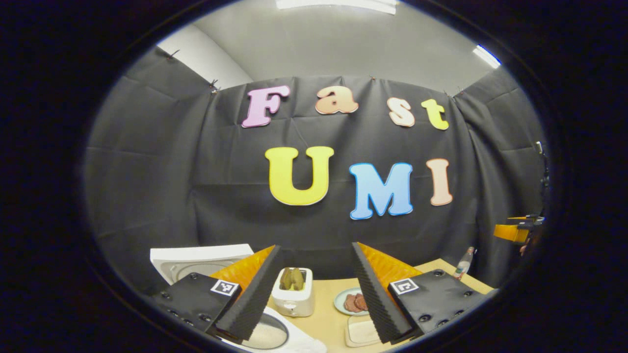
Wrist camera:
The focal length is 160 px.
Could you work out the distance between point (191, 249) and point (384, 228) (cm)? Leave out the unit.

82.2

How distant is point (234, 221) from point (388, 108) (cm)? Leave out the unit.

119.5

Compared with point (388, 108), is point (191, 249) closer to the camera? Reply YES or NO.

YES

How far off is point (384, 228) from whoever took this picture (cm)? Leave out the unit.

73.2

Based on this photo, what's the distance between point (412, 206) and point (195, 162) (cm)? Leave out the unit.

134.3

